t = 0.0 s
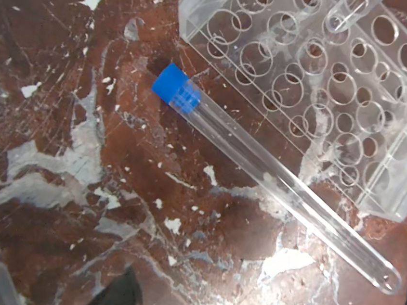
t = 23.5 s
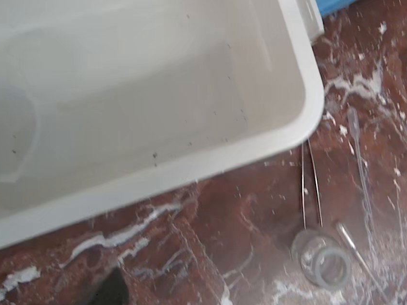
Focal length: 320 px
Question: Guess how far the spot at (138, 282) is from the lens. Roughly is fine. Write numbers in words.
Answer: thirty-seven centimetres

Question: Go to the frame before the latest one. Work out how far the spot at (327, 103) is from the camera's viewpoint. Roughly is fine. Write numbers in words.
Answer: seventeen centimetres

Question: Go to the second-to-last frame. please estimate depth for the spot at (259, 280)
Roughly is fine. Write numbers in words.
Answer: seventeen centimetres

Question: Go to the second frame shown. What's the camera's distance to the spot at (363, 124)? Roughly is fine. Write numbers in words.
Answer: thirty-seven centimetres

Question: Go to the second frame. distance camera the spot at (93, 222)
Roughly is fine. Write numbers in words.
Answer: thirty-eight centimetres

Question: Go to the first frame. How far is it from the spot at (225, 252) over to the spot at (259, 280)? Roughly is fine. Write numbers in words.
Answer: two centimetres

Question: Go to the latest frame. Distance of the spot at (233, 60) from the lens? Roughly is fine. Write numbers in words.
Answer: thirty-eight centimetres

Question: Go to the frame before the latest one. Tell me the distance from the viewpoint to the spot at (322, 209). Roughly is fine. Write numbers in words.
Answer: seventeen centimetres

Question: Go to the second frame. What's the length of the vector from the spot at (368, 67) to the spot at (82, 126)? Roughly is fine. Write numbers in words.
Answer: thirty-four centimetres

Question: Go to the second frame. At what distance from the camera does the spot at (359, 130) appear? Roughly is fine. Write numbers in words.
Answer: thirty-seven centimetres

